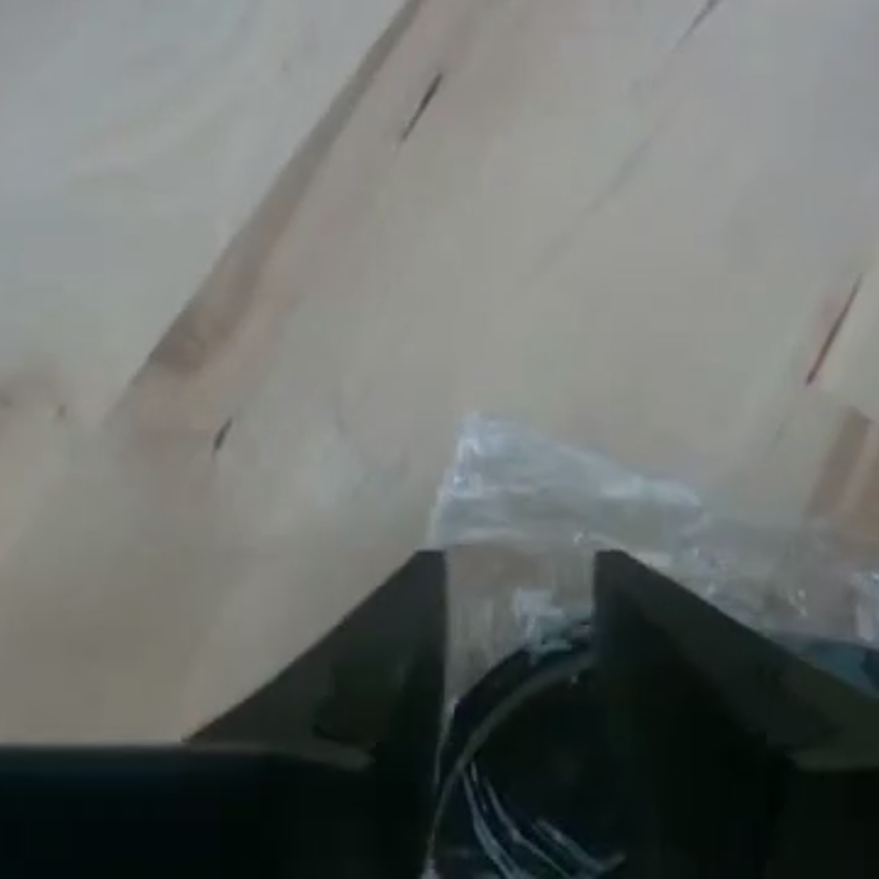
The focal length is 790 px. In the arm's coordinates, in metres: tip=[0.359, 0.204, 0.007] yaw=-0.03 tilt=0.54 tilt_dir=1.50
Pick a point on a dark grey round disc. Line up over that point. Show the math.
Dark grey round disc: at (533, 772)
Where the gripper would land: (523, 586)
Offset right in the image ≈ 0.001 m
Offset up in the image ≈ -0.028 m
Image right, in the arm's axes = (cos(yaw), sin(yaw)) = (cos(-0.03), sin(-0.03)) = (1.000, -0.030)
Image up, in the arm's axes = (-sin(yaw), cos(yaw)) = (0.030, 1.000)
Move = offset right × image right + offset up × image up = 0.001 × (1.000, -0.030) + (-0.028) × (0.030, 1.000) = (0.000, -0.028) m
New position = tip + move = (0.359, 0.204) + (0.000, -0.028) = (0.359, 0.176) m
Distance to move = √(0.000² + (-0.028)²) = 0.028 m
Already lined up (within 0.02 m)? 0.028 ≥ 0.02, so no
